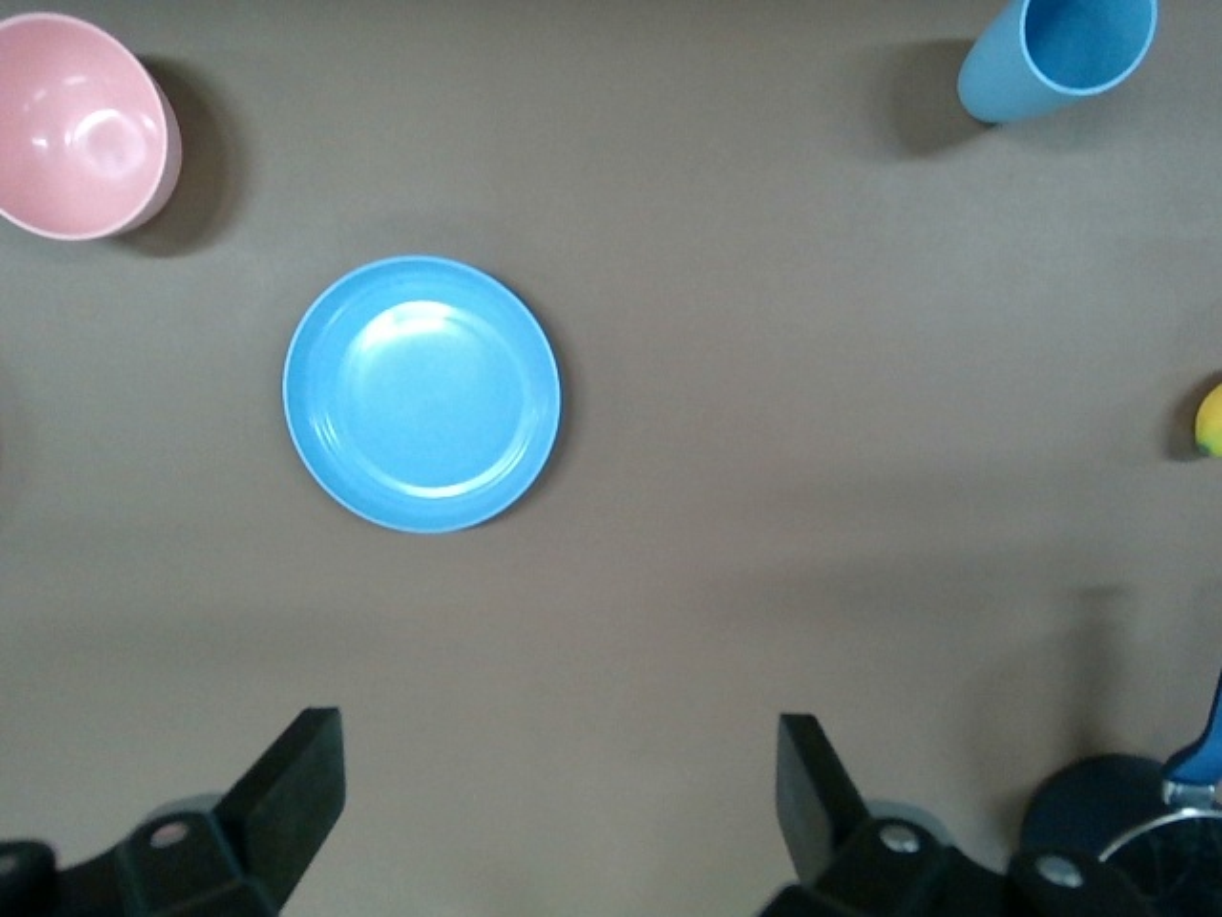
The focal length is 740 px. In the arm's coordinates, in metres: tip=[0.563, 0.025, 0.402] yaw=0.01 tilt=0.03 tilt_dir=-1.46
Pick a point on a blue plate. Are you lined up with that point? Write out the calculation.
Blue plate: at (422, 381)
Spot straight below the gripper: (595, 466)
Offset right in the picture: about -0.125 m
Offset up in the picture: about 0.065 m
Picture right, in the arm's axes = (cos(yaw), sin(yaw)) = (cos(0.01), sin(0.01)) = (1.000, 0.010)
Picture up, in the arm's axes = (-sin(yaw), cos(yaw)) = (-0.010, 1.000)
Move = offset right * picture right + offset up * picture up = -0.125 * (1.000, 0.010) + 0.065 * (-0.010, 1.000) = (-0.126, 0.064) m
Target = tip + move = (0.563, 0.025) + (-0.126, 0.064) = (0.437, 0.089) m
Distance to move = sqrt((-0.126)^2 + 0.064^2) = 0.141 m
Lined up (within 0.02 m)? 0.141 >= 0.02, so no
